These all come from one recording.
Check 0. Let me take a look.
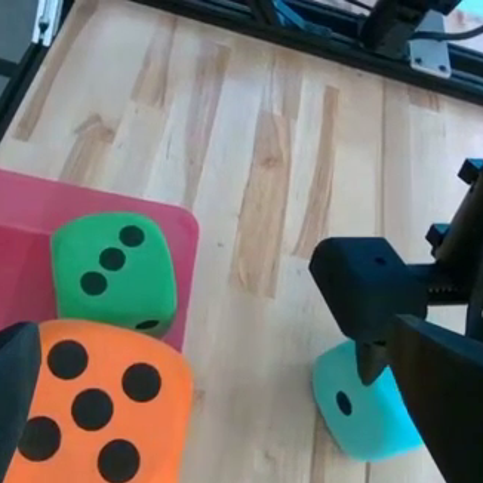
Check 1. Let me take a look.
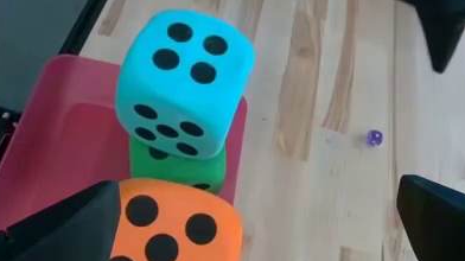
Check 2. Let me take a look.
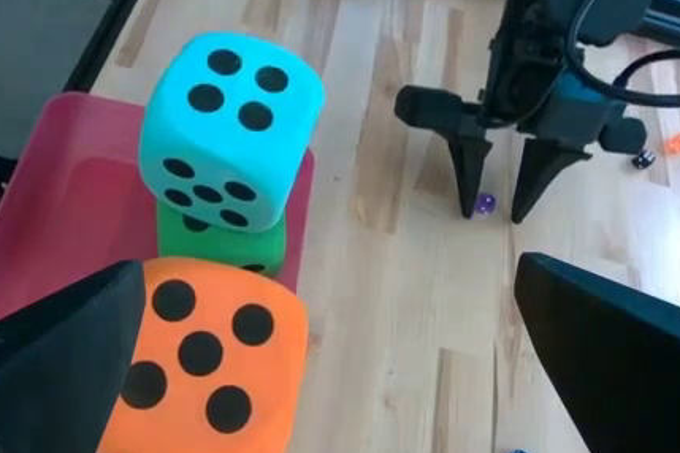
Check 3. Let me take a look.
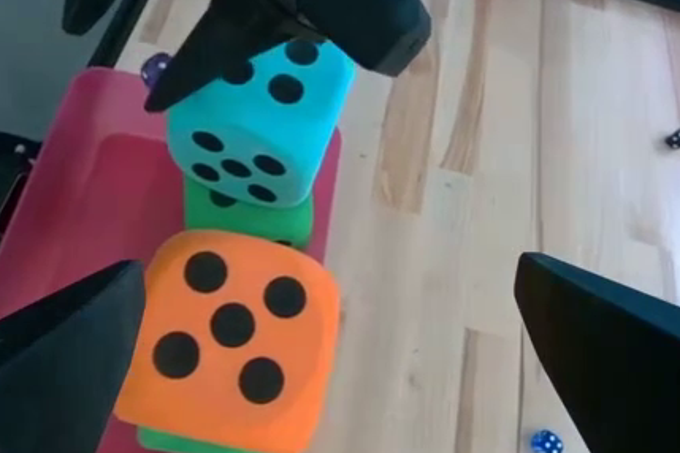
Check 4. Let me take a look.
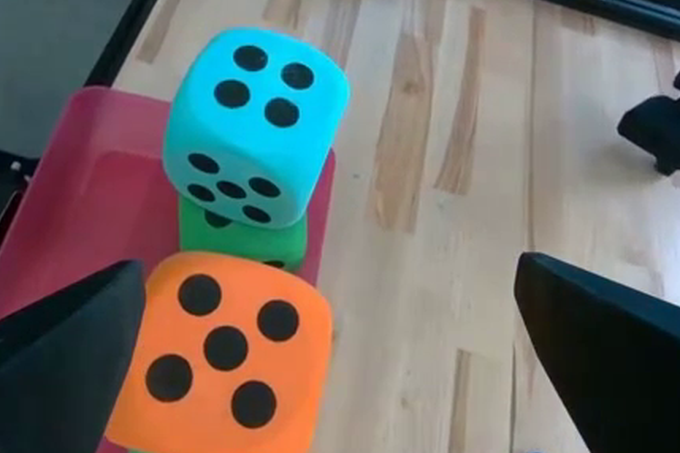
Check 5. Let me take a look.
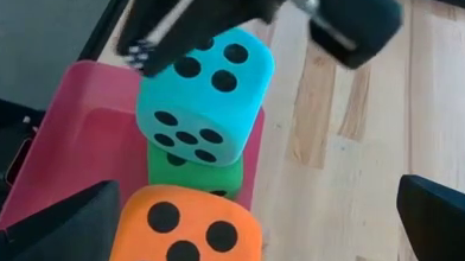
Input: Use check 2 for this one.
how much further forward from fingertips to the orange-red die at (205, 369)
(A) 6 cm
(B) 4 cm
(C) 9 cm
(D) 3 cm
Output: A
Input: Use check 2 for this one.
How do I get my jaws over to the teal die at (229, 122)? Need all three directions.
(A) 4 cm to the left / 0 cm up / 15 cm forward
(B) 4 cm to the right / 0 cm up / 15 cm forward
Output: A
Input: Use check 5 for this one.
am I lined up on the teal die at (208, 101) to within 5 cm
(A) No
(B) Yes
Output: B
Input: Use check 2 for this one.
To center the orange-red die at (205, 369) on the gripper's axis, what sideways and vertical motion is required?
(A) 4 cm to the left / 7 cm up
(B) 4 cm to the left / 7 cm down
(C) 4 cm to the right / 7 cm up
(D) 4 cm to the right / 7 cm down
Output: B
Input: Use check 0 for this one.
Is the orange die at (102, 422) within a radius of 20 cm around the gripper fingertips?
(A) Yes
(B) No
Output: A
